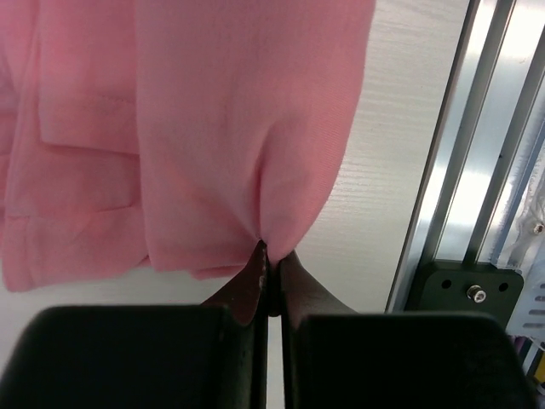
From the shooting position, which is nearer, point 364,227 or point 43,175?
point 43,175

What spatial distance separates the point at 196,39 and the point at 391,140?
0.110 metres

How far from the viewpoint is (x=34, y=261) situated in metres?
0.170

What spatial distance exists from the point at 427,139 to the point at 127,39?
0.158 m

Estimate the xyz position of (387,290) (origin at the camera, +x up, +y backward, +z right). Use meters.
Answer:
(-0.054, -0.213, 0.071)

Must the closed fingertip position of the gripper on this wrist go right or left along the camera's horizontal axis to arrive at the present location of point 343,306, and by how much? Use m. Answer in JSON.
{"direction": "right", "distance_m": 0.018}

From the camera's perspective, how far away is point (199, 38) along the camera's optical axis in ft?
0.478

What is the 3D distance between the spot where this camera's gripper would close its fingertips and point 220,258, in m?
0.041

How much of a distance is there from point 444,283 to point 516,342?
0.106 meters

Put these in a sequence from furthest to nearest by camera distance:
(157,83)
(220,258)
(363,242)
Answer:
(363,242) → (220,258) → (157,83)

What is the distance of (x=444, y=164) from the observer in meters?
0.188

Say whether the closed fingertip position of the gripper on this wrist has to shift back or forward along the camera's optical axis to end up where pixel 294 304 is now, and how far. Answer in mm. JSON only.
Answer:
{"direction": "back", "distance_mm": 68}

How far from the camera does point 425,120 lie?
0.588ft

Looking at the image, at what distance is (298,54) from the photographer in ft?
0.472

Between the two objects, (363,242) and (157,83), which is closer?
(157,83)

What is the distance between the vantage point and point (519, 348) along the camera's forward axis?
0.247 m

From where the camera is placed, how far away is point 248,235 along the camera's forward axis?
0.167 meters

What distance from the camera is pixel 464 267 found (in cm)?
19.9

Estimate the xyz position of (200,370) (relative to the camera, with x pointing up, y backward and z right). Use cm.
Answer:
(-1.5, -3.1, -0.7)

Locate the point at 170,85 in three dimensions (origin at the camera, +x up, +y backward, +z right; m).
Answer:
(0.055, -0.152, -0.049)

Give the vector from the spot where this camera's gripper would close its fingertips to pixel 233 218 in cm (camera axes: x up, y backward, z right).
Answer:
(1.2, -1.6, -2.0)

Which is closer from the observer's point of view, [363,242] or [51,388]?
[51,388]

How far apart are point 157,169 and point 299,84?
7.8 cm

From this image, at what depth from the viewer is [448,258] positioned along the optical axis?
0.685 ft

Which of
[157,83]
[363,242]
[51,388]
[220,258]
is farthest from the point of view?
[363,242]

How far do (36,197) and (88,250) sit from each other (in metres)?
0.035

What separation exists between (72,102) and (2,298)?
0.380 feet
